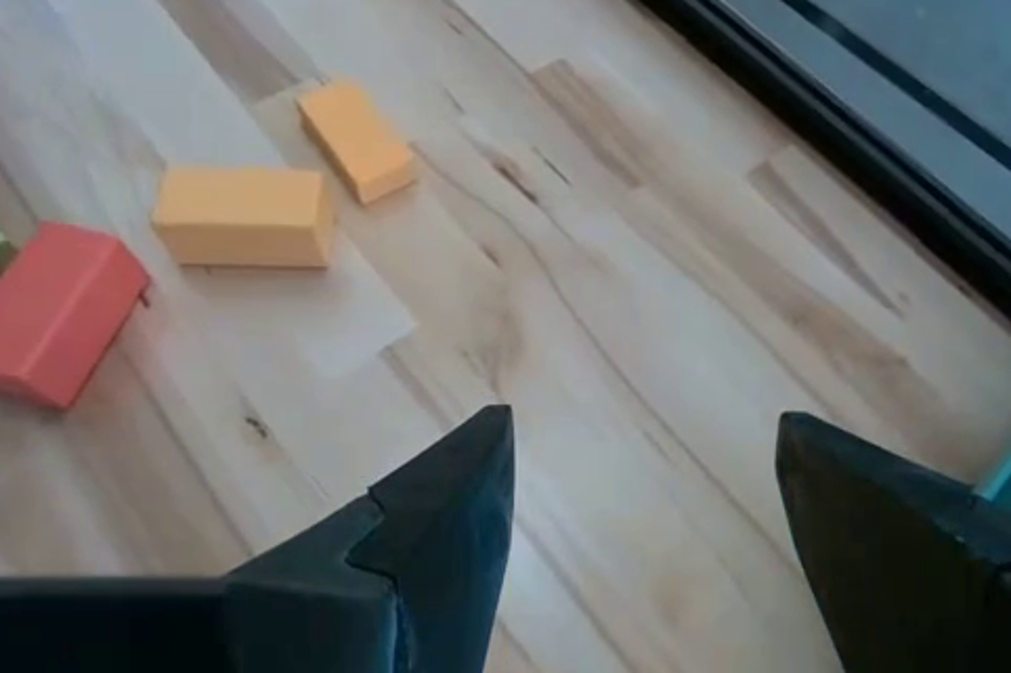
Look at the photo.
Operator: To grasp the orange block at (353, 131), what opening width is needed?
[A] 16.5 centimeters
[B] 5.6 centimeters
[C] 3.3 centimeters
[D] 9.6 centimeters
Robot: C
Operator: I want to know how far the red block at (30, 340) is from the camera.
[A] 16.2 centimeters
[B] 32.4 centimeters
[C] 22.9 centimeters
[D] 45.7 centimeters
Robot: C
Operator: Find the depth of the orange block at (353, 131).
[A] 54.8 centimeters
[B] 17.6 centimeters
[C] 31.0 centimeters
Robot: C
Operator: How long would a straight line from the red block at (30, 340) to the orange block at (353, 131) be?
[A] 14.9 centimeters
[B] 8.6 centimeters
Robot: A
